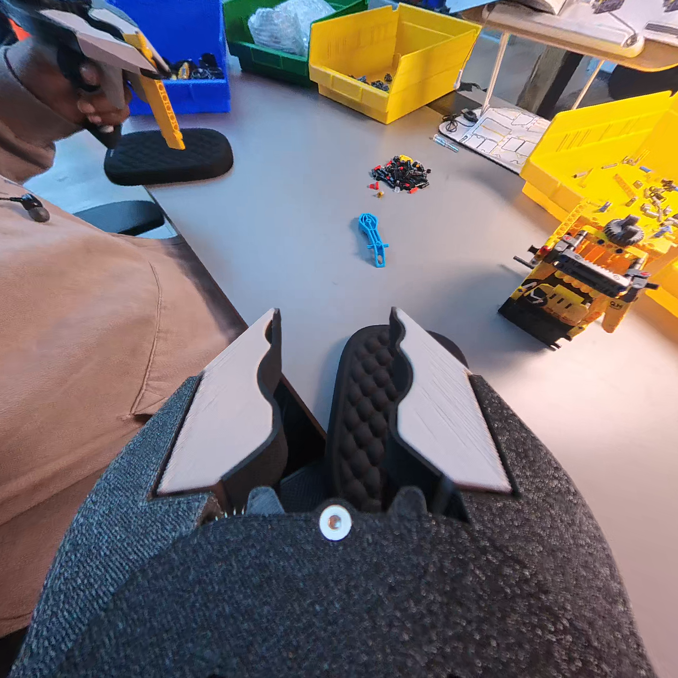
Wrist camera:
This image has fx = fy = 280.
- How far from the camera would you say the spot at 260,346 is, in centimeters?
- 10.4 centimeters.
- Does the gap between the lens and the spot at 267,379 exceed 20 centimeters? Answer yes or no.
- No.
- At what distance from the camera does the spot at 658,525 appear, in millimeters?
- 226 millimeters.
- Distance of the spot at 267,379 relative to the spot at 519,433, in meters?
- 0.076 meters.
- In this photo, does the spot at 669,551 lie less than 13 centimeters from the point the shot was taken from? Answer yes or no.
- No.
